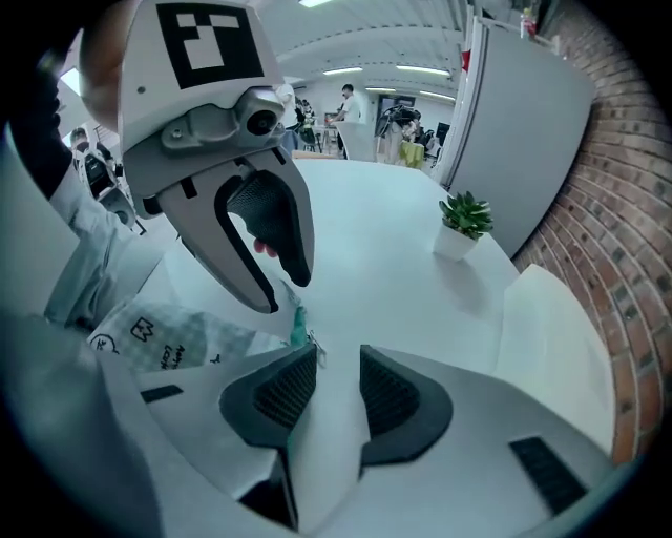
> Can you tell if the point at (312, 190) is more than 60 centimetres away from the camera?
No
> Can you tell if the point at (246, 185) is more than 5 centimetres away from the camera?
Yes
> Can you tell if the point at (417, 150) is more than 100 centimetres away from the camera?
Yes
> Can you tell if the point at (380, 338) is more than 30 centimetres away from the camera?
No
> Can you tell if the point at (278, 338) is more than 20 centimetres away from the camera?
No
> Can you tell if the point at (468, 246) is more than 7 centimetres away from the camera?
Yes
